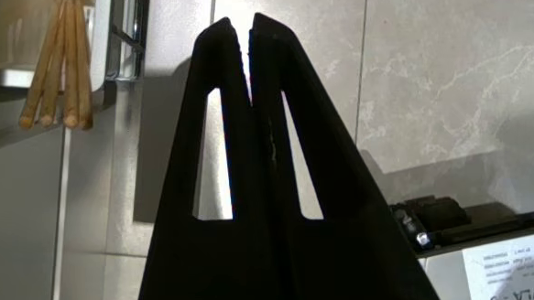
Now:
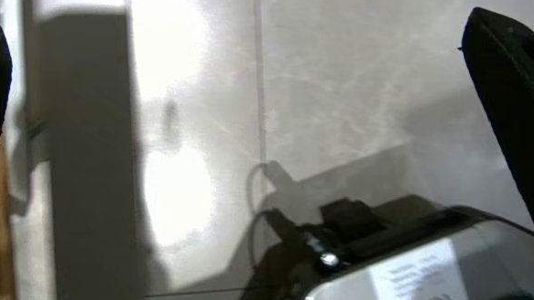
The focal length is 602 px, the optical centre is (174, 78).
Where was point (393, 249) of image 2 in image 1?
[487, 237]
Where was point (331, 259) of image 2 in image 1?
[423, 239]
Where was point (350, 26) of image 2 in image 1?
[454, 30]
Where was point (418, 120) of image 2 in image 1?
[512, 129]
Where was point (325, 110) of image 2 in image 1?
[421, 108]
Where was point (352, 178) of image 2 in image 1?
[440, 178]
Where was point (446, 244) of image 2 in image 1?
out of view
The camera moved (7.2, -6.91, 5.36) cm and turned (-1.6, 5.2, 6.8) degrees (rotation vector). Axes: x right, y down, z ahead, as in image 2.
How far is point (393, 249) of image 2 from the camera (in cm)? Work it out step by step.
Same point in image 1: (487, 237)
Lens distortion: too large to triangulate
Estimated depth ≈ 67.9 cm
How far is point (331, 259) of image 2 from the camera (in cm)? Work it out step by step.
Same point in image 1: (423, 239)
Lens distortion: small
With the camera's turn undone = (423, 239) rotated by (1.6, -5.2, -6.8) degrees = (375, 190)
Parallax in y = 190 - 259 = -69 px
Pixels from centre = 190 - 78 = 112 px
Depth = (focal length · move down - pixels from centre · move ahead) / parallax = (602 · (-6.91) - 112 · 5.36) / (-69) = (-4159.82 - 600.32) / (-69) = -4760.14 / (-69) = 69.0 cm
